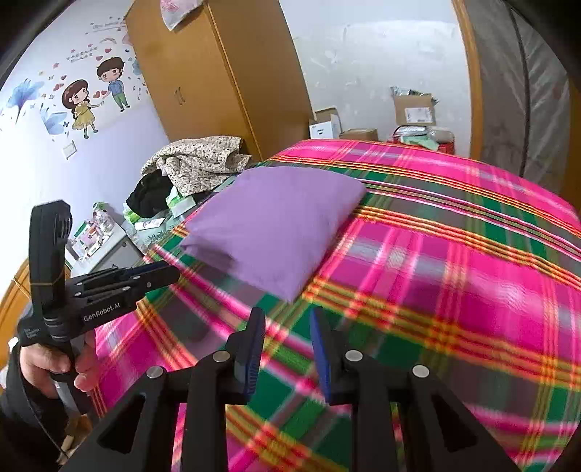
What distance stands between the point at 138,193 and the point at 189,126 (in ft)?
1.84

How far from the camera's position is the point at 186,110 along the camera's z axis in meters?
0.96

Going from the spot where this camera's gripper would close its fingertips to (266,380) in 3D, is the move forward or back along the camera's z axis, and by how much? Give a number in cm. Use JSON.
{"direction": "forward", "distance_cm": 3.3}

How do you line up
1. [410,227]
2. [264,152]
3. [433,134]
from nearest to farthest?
[410,227] → [433,134] → [264,152]

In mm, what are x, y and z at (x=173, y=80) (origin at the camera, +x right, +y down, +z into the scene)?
(-634, -961, 821)

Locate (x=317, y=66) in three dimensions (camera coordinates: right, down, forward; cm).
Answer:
(16.9, -109.5, 94.6)

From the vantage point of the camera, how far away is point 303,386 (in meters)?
0.15

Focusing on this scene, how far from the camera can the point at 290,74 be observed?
94.7 centimetres

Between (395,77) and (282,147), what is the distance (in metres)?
0.74

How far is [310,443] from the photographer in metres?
0.12

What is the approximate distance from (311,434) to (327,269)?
0.522 feet

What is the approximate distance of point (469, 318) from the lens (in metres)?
0.14

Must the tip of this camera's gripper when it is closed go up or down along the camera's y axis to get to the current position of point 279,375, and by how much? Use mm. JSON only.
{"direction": "down", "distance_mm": 62}

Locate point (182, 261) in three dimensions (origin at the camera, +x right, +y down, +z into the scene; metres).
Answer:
(-0.161, 0.010, 0.311)

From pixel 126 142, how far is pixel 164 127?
290mm

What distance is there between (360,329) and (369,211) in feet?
0.55

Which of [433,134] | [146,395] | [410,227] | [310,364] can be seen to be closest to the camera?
[146,395]

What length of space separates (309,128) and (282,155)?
0.87m

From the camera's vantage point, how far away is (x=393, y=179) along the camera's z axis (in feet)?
1.07

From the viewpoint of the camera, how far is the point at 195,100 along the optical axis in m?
0.88

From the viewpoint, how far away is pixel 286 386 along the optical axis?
15.5 centimetres

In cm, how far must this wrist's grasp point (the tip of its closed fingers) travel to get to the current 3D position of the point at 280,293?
9.0

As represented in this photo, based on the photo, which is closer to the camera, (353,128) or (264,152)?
(264,152)

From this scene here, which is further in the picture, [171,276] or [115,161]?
[115,161]

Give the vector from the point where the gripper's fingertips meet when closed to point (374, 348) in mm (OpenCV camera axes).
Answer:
(68, 39, 29)

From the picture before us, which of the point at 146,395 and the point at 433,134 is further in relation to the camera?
the point at 433,134

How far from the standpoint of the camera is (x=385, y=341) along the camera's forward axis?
0.524ft
